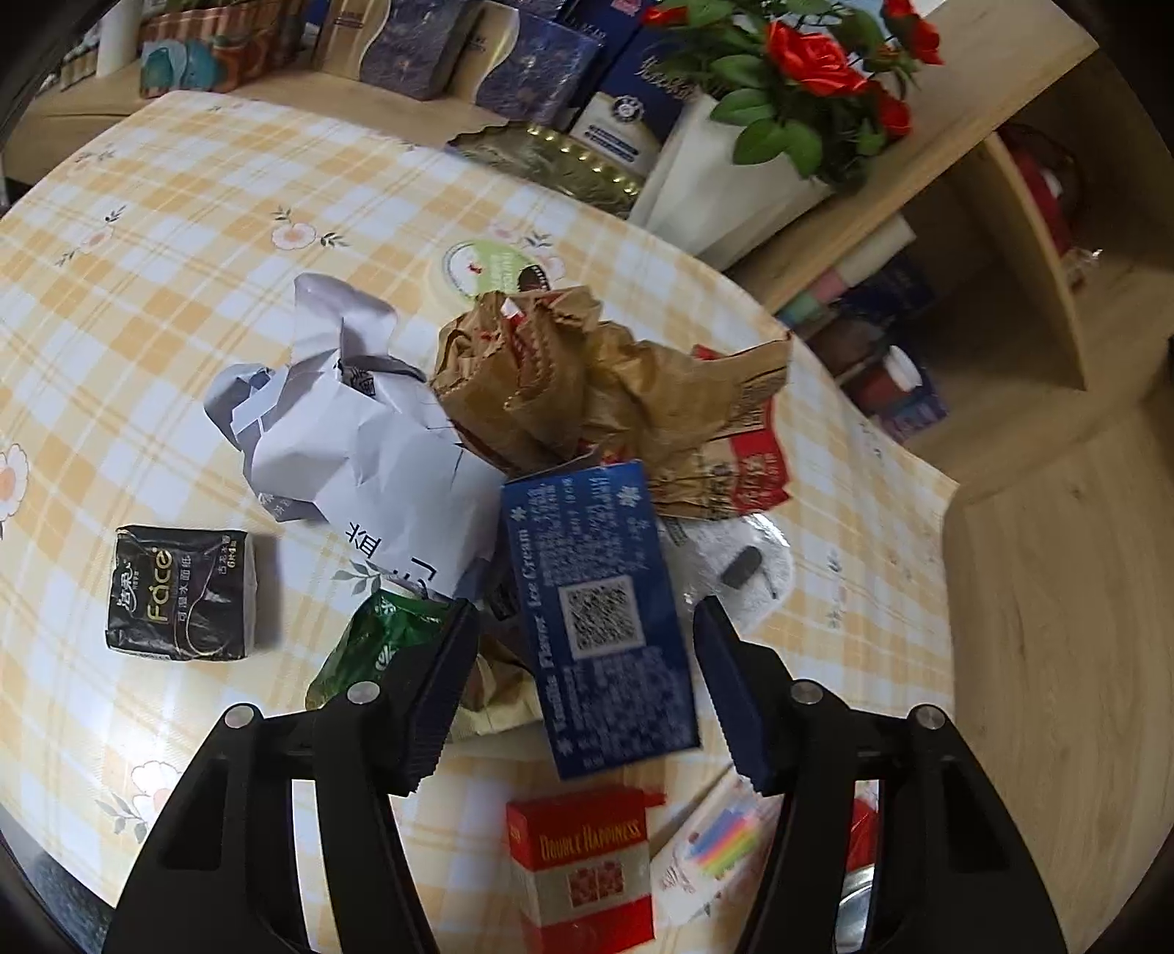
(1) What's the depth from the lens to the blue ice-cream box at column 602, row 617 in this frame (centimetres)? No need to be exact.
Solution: Approximately 11 centimetres.
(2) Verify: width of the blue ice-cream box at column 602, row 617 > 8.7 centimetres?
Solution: No.
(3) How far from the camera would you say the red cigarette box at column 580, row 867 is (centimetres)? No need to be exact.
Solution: Approximately 13 centimetres.
